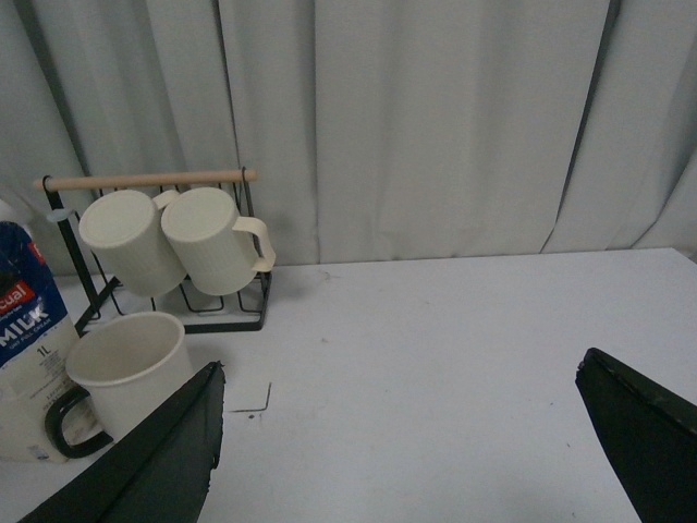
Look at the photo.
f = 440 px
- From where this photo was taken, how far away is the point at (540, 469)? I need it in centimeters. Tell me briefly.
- About 36.1 centimeters from the camera.
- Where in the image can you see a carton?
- (31, 350)
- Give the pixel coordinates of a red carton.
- I don't see the red carton anywhere in the frame.
